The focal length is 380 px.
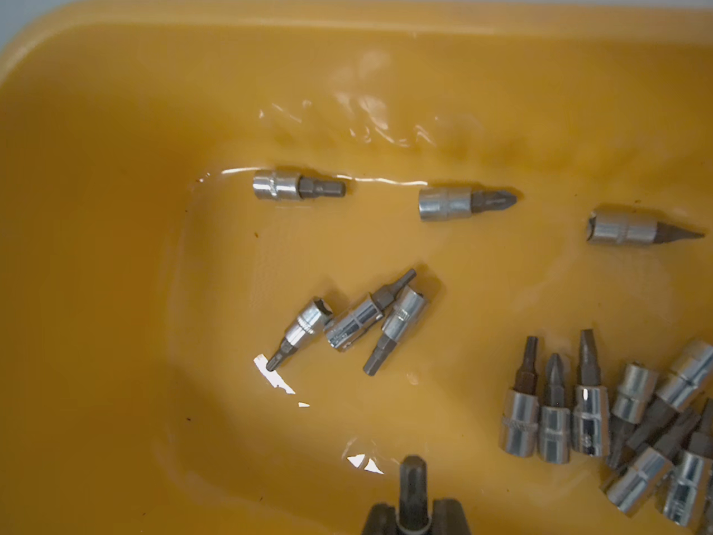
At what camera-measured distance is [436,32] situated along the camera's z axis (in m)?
0.08

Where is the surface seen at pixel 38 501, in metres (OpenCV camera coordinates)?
(-0.113, 0.078, 0.134)

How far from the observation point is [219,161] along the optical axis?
0.509 feet

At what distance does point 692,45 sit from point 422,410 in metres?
0.12

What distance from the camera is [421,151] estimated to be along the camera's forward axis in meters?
0.13

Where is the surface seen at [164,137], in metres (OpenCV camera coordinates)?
(-0.067, -0.042, 0.140)

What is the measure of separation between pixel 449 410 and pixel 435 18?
4.39 inches

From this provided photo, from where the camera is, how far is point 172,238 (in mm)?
162

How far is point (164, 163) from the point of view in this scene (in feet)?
0.49

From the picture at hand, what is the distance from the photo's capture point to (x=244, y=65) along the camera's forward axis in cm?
10.4

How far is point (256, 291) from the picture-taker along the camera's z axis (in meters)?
0.15

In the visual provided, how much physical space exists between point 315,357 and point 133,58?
10.3 cm

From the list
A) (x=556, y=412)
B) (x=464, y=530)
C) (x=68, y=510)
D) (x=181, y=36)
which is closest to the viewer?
(x=464, y=530)

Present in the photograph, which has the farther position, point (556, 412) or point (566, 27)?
point (556, 412)

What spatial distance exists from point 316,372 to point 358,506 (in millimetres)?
52

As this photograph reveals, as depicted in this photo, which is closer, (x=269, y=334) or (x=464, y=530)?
(x=464, y=530)

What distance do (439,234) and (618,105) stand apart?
0.203ft

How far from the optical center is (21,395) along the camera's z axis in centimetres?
13.4

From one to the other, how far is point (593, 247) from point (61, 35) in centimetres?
16.1

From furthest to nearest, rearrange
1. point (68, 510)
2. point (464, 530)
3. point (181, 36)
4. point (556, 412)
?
1. point (68, 510)
2. point (556, 412)
3. point (181, 36)
4. point (464, 530)

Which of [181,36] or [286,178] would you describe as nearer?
[181,36]

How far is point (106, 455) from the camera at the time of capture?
0.505 ft

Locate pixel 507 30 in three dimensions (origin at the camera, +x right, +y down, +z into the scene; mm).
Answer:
(30, -44, 76)
